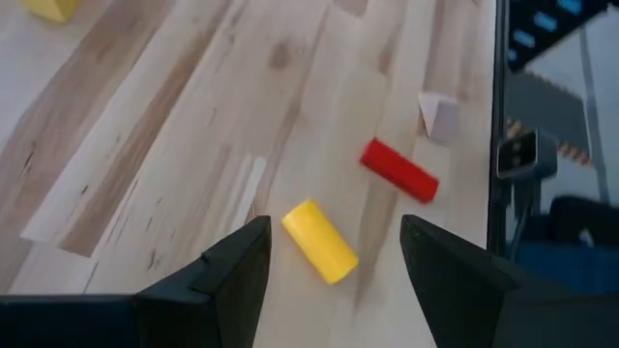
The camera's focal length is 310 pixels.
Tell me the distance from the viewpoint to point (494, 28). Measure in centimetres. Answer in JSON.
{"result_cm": 42.0}

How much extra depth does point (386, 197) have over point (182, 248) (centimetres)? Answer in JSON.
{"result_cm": 6.2}

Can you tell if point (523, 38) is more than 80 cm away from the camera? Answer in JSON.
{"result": false}

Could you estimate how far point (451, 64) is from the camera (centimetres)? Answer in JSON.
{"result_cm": 37.0}

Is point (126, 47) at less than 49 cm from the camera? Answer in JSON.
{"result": true}

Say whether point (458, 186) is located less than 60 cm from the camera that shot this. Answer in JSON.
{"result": true}

